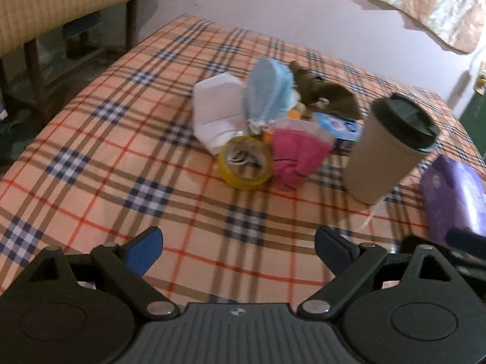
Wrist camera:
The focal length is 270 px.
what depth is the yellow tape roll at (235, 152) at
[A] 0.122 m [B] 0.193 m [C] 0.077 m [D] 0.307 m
[D]
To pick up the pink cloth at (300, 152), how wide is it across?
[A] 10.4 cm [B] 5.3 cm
[B]
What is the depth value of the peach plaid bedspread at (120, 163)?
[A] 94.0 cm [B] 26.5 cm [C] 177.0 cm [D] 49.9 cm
[B]
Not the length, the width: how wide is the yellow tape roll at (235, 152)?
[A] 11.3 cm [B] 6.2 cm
[B]
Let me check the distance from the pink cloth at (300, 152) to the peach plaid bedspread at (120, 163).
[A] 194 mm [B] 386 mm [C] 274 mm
[A]
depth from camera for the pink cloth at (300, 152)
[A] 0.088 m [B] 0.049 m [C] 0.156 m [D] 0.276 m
[D]
